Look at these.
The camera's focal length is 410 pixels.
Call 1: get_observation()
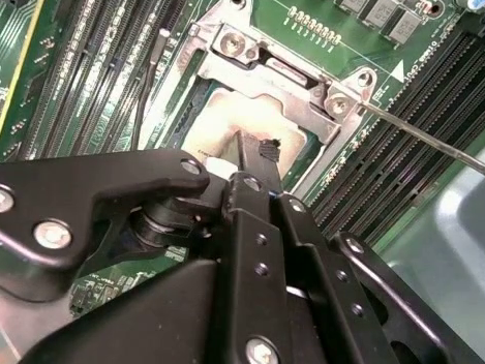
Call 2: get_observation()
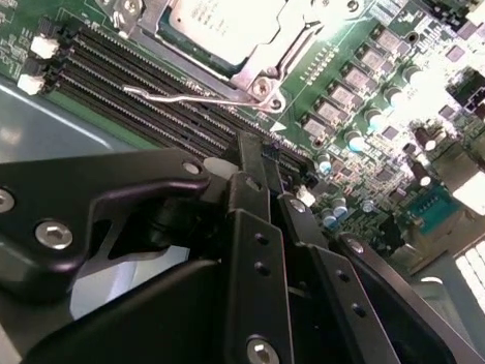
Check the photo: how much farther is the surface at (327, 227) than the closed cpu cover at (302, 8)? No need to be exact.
about 0.08m
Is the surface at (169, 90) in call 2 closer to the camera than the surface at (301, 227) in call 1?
no
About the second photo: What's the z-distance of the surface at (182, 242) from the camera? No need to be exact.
about 0.11m
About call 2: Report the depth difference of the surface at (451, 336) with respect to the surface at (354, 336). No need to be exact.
about 0.02m
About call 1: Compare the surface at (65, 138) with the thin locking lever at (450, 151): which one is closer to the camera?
the thin locking lever at (450, 151)
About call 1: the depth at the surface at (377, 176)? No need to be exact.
about 0.18m
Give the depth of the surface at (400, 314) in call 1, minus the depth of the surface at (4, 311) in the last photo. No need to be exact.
0.04m
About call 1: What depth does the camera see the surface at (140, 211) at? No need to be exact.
about 0.11m
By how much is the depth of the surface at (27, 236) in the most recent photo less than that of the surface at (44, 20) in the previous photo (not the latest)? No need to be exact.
0.05m
